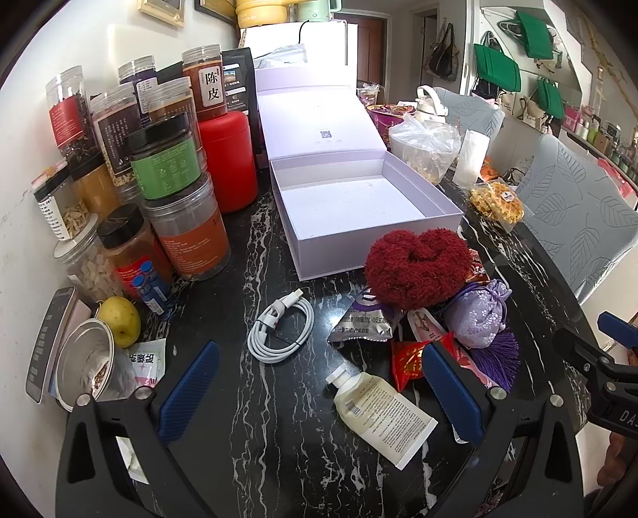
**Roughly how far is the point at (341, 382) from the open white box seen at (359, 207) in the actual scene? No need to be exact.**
11 inches.

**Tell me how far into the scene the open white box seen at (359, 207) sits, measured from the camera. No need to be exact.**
15 inches.

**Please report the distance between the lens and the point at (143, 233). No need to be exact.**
8 inches.

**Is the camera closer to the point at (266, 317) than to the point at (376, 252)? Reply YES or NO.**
NO.

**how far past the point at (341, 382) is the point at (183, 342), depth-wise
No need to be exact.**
2 inches.

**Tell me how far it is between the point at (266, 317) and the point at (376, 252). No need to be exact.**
5 inches.

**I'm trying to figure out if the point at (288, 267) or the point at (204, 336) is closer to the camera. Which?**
The point at (204, 336).

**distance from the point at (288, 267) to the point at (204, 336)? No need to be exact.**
5 inches.

